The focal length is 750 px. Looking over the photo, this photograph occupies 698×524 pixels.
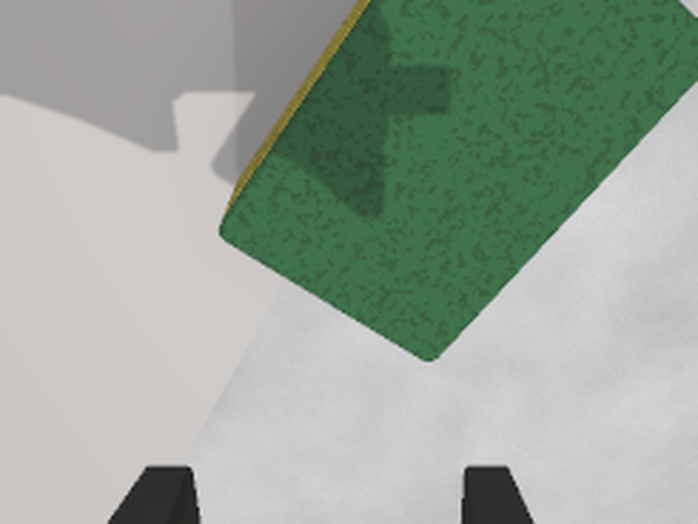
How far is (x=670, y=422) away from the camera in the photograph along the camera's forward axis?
27.2 centimetres

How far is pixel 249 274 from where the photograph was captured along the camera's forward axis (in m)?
0.246

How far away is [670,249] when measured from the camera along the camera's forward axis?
23.9 centimetres

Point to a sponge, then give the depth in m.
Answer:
(465, 103), 0.182 m

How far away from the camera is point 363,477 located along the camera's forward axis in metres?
0.287
